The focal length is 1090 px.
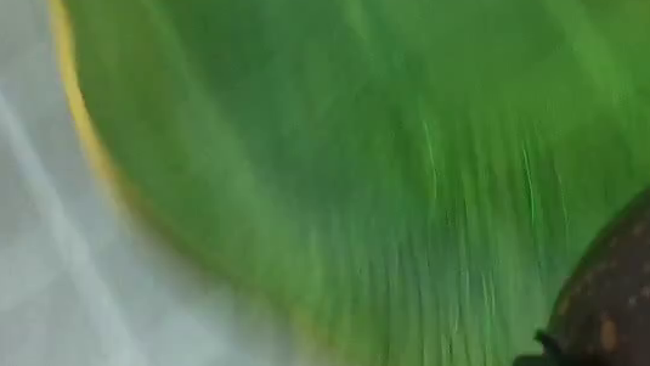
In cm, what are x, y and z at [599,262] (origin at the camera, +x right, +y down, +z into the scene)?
(2.8, 0.8, 11.2)

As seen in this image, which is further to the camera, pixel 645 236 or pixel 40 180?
pixel 40 180

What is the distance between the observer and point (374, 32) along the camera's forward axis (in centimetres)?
29.9

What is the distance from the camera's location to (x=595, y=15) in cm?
29.0

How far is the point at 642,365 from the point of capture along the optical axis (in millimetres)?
96

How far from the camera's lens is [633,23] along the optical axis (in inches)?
11.25

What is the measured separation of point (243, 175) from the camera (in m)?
0.290

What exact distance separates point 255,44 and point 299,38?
1.2 cm

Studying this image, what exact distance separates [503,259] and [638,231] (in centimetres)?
17.1

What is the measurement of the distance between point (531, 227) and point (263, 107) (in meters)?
0.078

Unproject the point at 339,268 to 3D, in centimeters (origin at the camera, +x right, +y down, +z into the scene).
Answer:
(0.4, 2.2, 28.2)

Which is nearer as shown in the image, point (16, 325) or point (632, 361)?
point (632, 361)

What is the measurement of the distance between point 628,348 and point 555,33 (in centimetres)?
20.4

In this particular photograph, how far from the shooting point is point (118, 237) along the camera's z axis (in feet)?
0.952

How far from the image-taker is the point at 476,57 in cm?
29.4

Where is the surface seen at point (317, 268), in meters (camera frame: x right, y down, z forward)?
(-0.002, 0.022, 0.282)

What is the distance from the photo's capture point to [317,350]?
27.8 cm

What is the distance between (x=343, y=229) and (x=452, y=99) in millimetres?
46

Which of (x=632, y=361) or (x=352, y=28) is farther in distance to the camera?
(x=352, y=28)

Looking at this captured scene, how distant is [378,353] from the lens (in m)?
0.272

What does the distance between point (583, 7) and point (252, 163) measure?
0.323 feet
